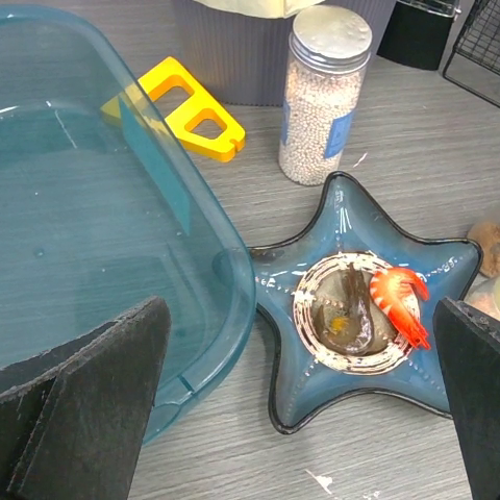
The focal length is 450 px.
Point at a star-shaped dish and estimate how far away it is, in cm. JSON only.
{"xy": [351, 234], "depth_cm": 39.0}
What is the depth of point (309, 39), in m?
0.305
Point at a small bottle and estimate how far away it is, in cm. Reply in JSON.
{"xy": [330, 36], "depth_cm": 30.8}
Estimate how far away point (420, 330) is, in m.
0.356
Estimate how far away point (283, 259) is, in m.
0.363
